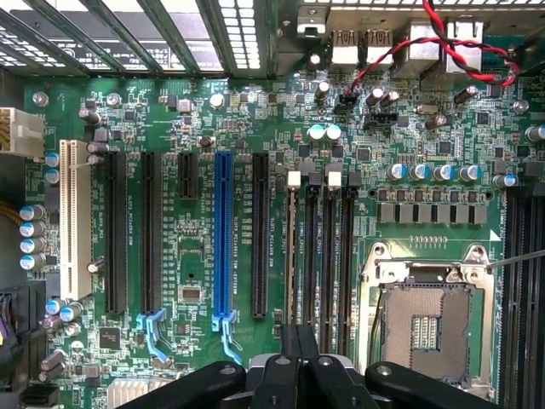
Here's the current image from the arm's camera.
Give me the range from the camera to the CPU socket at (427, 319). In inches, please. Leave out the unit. 7.6
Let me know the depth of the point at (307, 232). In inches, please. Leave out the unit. 7.4
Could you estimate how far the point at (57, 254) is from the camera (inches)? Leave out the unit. 7.6
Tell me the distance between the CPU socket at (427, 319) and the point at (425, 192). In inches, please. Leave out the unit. 2.9
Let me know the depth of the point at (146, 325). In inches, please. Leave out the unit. 7.1
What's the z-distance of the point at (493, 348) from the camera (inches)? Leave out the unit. 7.6
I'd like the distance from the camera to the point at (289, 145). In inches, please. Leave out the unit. 7.5
